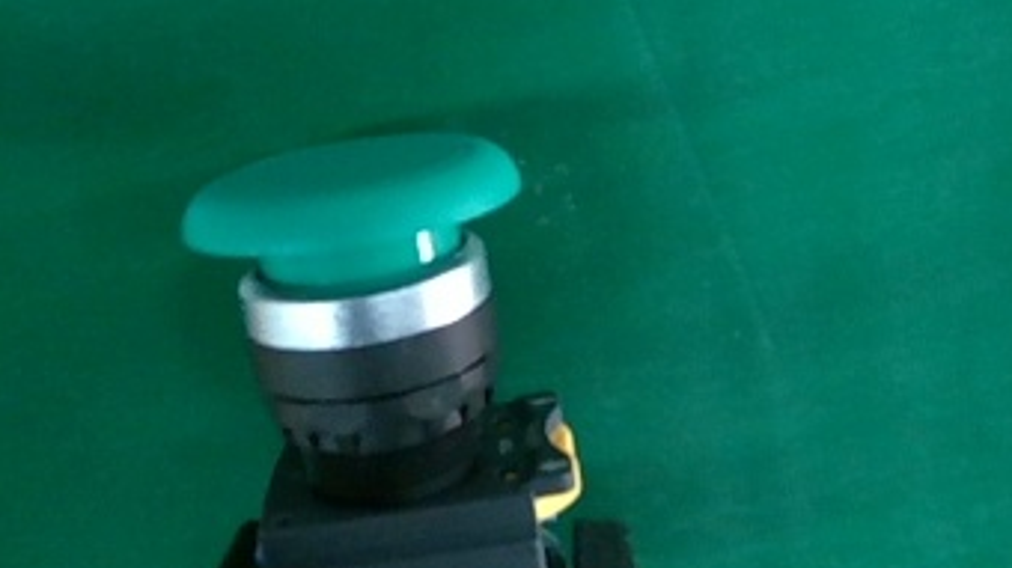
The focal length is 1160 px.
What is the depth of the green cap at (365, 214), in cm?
13.9
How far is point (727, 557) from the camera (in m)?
0.182
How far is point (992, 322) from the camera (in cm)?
17.2
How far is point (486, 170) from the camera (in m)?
0.140
